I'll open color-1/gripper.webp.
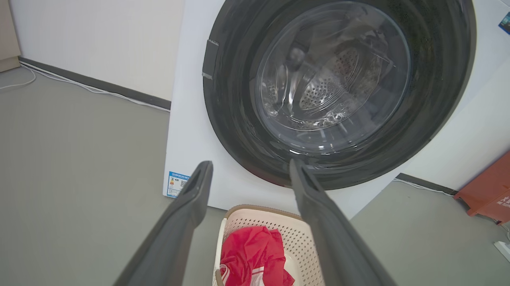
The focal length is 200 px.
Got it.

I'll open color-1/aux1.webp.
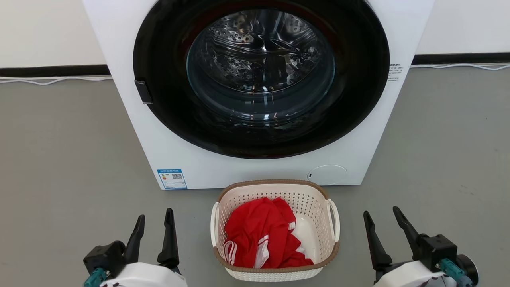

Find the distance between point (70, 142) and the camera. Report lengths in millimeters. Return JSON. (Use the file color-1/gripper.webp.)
{"result_mm": 670}

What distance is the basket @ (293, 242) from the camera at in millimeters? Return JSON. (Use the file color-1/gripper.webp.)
{"result_mm": 580}

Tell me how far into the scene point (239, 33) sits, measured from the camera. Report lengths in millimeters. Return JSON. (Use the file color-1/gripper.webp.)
{"result_mm": 326}

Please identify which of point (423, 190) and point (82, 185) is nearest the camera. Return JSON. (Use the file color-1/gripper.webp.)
{"result": "point (82, 185)"}

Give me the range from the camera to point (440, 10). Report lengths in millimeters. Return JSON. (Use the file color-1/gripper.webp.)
{"result_mm": 283}

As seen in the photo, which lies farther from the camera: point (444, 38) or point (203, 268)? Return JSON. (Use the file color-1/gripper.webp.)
{"result": "point (203, 268)"}

